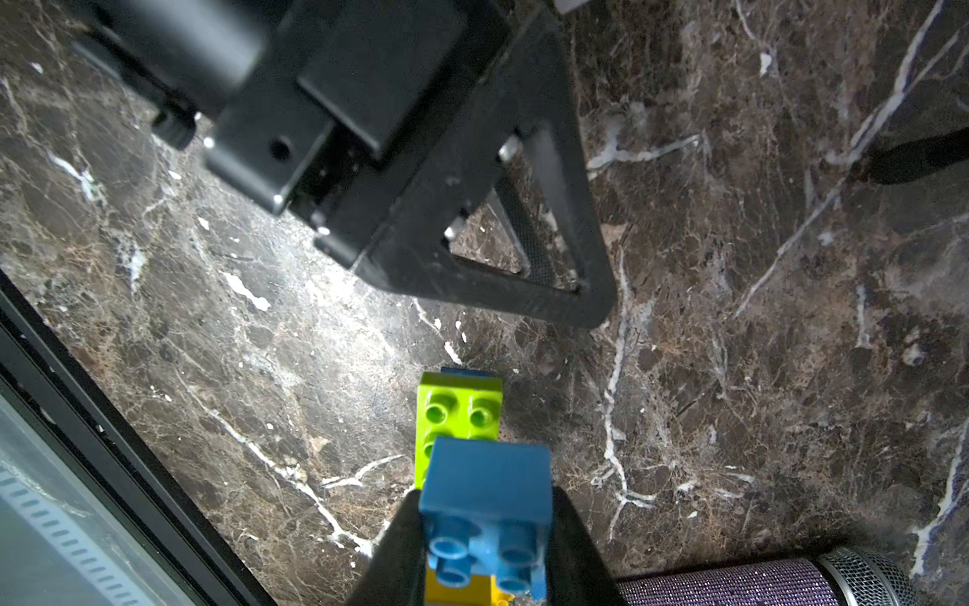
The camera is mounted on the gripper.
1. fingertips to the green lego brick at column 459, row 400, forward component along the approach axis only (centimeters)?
Roughly 3.6 cm ahead of the tips.
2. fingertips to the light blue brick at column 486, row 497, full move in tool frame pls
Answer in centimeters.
0.1 cm to the right, 1.5 cm up and 0.9 cm back in the gripper frame.
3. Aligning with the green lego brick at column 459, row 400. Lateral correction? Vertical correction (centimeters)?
Needs 0.8 cm to the left and 0.5 cm up to point at the green lego brick at column 459, row 400.
